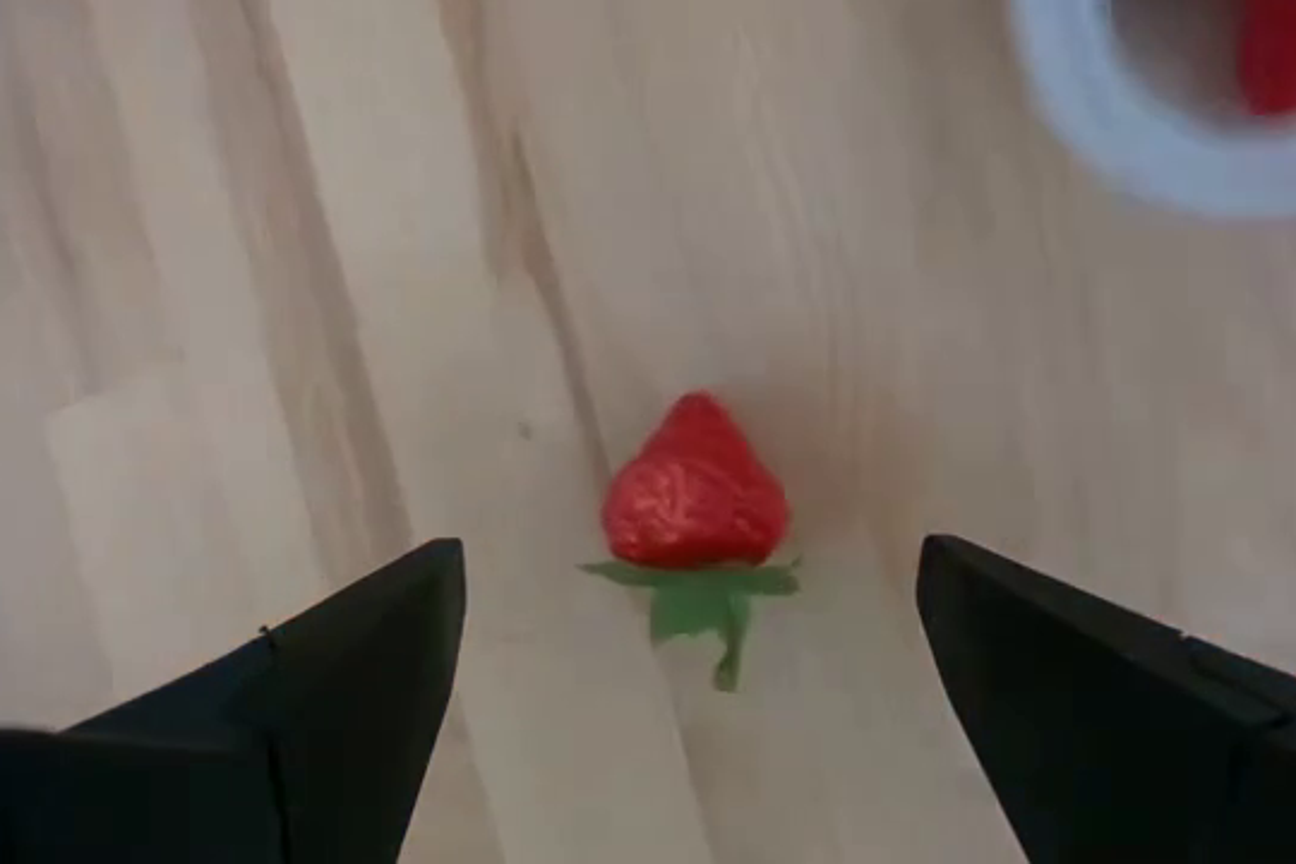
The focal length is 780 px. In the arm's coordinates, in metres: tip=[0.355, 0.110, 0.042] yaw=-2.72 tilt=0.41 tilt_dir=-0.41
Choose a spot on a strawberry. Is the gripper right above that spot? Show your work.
Strawberry: pixel (694, 490)
Spot straight below the gripper: (710, 544)
Offset right in the image: about -0.003 m
Offset up in the image: about 0.009 m
Image right, in the arm's axes = (cos(yaw), sin(yaw)) = (cos(-2.72), sin(-2.72)) = (-0.912, -0.409)
Image up, in the arm's axes = (-sin(yaw), cos(yaw)) = (0.409, -0.912)
Move = offset right * image right + offset up * image up = -0.003 * (-0.912, -0.409) + 0.009 * (0.409, -0.912) = (0.006, -0.007) m
Goal = tip + move = (0.355, 0.110) + (0.006, -0.007) = (0.361, 0.103) m
Distance to move = sqrt(0.006^2 + (-0.007)^2) = 0.009 m
Lined up (within 0.02 m)? 0.009 < 0.02, so yes
